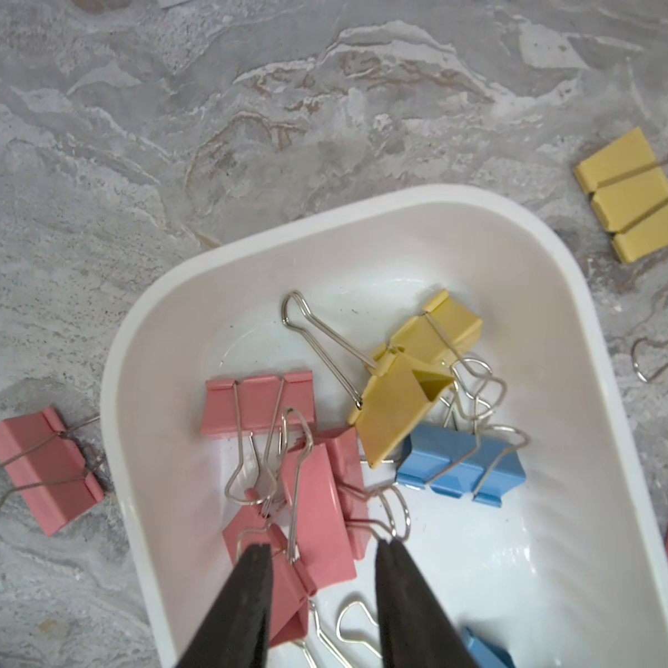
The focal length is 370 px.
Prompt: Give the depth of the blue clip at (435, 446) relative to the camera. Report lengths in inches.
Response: About 6.6 inches

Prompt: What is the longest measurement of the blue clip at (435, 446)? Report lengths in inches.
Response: About 2.2 inches

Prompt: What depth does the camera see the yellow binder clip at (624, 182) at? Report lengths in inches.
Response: About 6.6 inches

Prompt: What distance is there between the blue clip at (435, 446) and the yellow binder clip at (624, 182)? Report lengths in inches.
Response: About 5.5 inches

